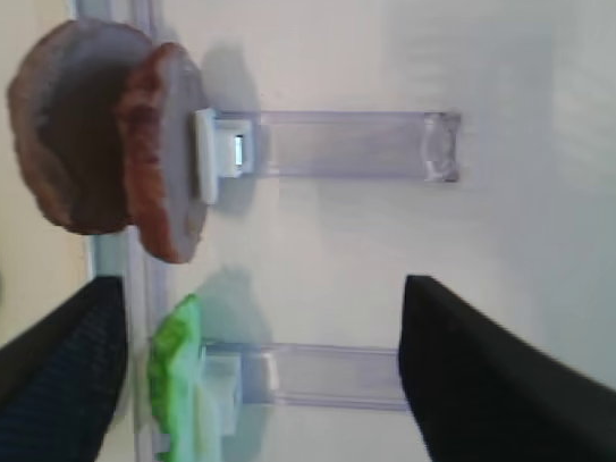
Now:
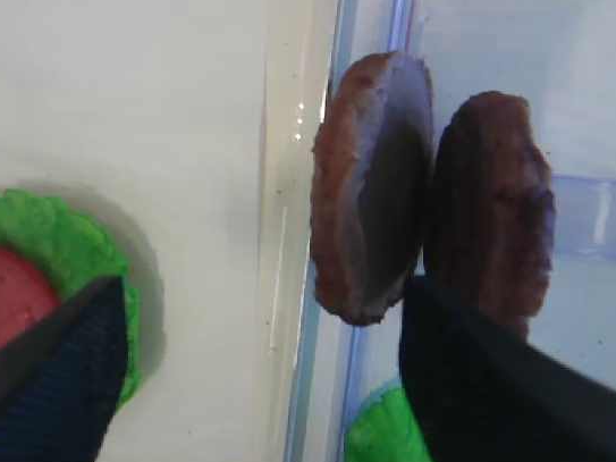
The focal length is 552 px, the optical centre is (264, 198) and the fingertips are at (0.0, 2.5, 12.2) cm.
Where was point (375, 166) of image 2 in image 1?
[60, 106]
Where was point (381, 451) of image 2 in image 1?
[174, 350]
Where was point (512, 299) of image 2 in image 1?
[140, 191]
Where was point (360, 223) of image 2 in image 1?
[46, 149]
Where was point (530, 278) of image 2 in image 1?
[144, 172]
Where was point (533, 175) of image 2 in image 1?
[142, 96]
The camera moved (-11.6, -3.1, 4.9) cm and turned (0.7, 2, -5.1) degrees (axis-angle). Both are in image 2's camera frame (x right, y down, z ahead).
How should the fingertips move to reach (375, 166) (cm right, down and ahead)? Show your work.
In image 1: (60, 106)
Lens distortion: small
With the camera's turn undone = (60, 106) rotated by (-0.7, -2, 5.1) degrees = (47, 93)
Parallax in x = 47 - 375 = -328 px
Pixels from centre = 47 - 264 = -217 px
Depth = (focal length * move right - pixels from centre * move ahead) / parallax = (552 * (-11.6) - (-217) * 4.9) / (-328) = (-6403.2 - (-1063.3)) / (-328) = -5339.9 / (-328) = 16.3 cm
Right of the camera = (x - centre x) * depth / focal length = (375 - 264) * 16.3 / 552 = 3.3 cm
Down from the camera = (y - centre y) * depth / focal length = (166 - 198) * 16.3 / 552 = -0.9 cm
Offset = (right, down, depth) - fingertips = (3.3, -0.9, 16.3) - (0.0, 2.5, 12.2) = (3.3, -3.4, 4.1) cm
Would the fingertips close on that exact spot? no
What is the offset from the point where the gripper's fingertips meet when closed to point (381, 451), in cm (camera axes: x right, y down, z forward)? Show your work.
In image 1: (174, 350)
Lens distortion: small
With the camera's turn undone = (174, 350) rotated by (-0.7, -2, 5.1) degrees = (140, 349)
Parallax in x = 140 - 381 = -241 px
Pixels from centre = 140 - 264 = -124 px
Depth = (focal length * move right - pixels from centre * move ahead) / parallax = (552 * (-11.6) - (-124) * 4.9) / (-241) = (-6403.2 - (-607.6)) / (-241) = -5795.6 / (-241) = 24.0 cm
Right of the camera = (x - centre x) * depth / focal length = (381 - 264) * 24.0 / 552 = 5.1 cm
Down from the camera = (y - centre y) * depth / focal length = (451 - 198) * 24.0 / 552 = 11.0 cm
Offset = (right, down, depth) - fingertips = (5.1, 11.0, 24.0) - (0.0, 2.5, 12.2) = (5.1, 8.5, 11.8) cm
Would the fingertips close on that exact spot? no
